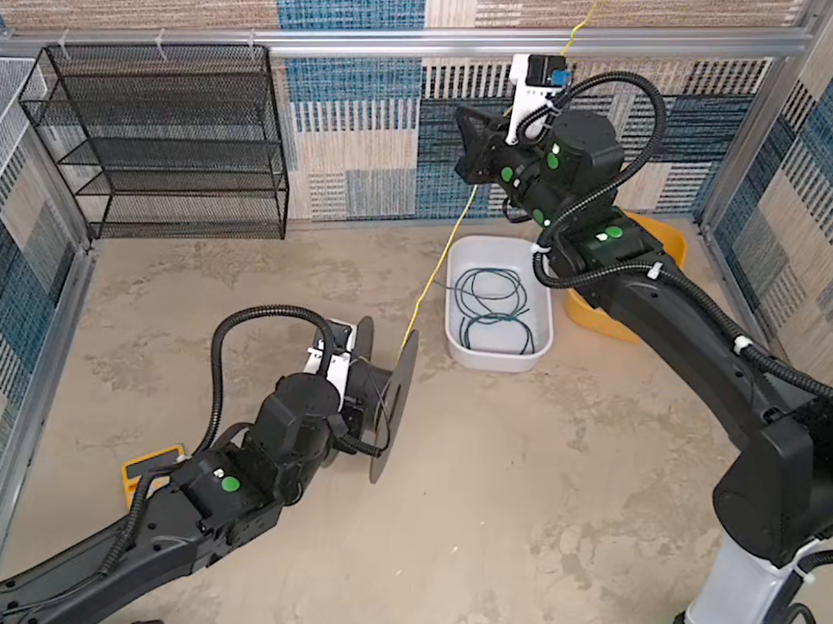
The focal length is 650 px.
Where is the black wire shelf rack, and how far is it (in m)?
(152, 141), 1.123 m
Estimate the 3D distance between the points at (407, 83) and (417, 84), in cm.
1.6
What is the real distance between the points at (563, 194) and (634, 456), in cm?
49.9
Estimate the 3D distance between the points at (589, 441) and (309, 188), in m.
0.651
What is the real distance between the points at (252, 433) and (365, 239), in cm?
68.4
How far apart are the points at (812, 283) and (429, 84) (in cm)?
66.9
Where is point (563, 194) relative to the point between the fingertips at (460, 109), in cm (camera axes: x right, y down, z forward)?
8.0, 12.1, -14.4
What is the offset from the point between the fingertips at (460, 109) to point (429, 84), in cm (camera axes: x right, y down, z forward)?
-1.1, -12.0, 29.4
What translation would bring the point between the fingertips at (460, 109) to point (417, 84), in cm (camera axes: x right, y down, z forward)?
-3.1, -12.0, 29.4
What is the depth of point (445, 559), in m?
0.839
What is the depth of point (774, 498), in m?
0.477
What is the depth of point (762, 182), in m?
1.119
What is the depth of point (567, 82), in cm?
64.9
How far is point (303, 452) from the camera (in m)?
0.585
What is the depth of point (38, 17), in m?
0.949
